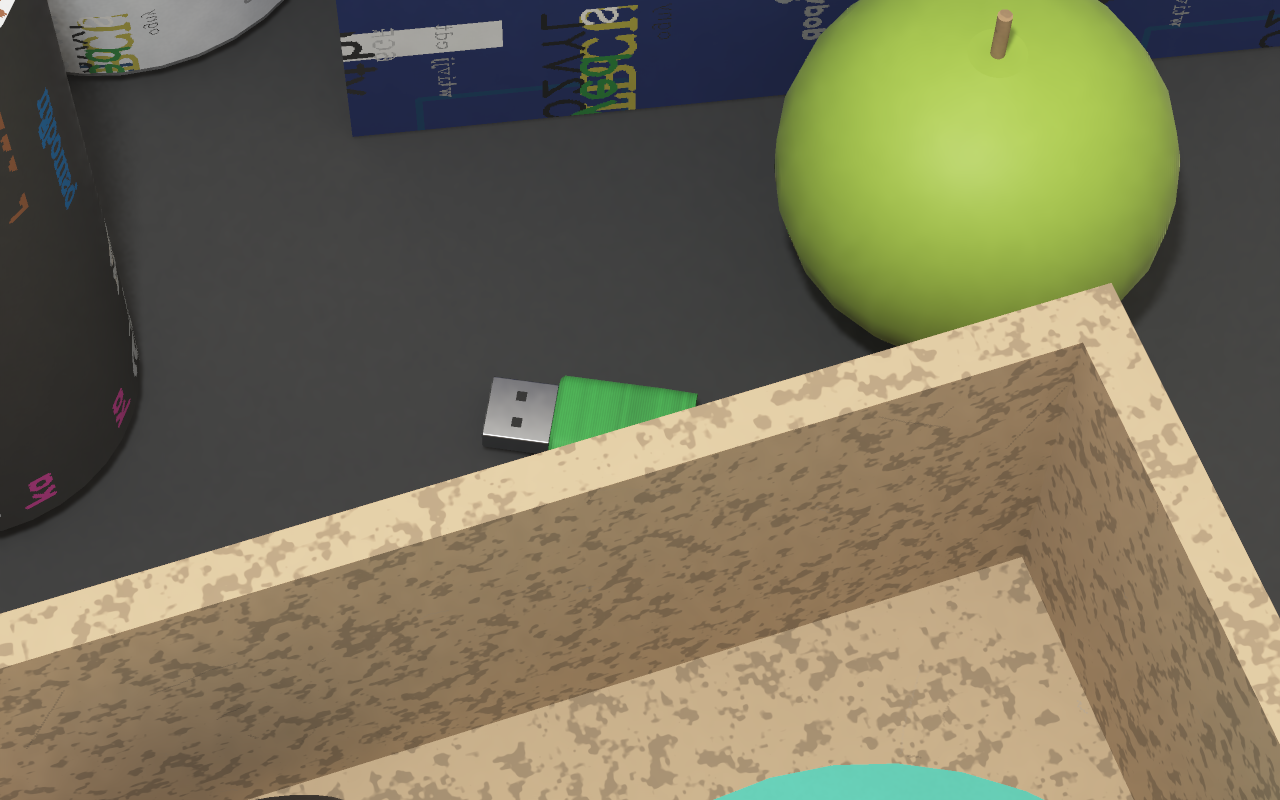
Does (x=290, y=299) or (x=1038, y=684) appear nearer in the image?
(x=1038, y=684)

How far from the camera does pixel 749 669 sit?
49.5cm

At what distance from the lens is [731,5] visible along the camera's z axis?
53.0 centimetres

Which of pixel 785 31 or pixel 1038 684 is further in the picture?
pixel 785 31

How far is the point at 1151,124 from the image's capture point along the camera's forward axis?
1.608 feet

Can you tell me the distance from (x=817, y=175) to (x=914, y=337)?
32 millimetres

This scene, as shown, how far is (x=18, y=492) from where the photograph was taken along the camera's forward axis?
0.494 meters

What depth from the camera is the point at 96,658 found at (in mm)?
422

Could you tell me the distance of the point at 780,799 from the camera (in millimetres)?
389

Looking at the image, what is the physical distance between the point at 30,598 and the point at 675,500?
0.126 m

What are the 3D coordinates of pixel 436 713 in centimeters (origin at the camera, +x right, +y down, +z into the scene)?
(-3.3, 5.1, 47.8)

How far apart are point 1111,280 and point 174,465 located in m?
0.165

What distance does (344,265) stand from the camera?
537 mm

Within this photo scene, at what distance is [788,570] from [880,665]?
0.030 m

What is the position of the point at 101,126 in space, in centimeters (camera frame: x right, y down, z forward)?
(-10.1, -5.1, 55.1)

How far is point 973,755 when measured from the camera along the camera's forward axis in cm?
48.8

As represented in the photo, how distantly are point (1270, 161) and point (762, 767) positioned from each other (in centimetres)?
15.7

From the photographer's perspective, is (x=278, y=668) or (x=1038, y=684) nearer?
(x=278, y=668)

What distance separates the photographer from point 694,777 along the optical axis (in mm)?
485

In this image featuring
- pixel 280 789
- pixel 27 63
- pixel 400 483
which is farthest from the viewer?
pixel 400 483

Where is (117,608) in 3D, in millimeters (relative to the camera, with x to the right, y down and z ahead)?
(-74, 30, 419)

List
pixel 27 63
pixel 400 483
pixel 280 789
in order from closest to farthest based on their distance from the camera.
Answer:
pixel 27 63
pixel 280 789
pixel 400 483

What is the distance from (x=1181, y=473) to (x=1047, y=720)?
7.3cm
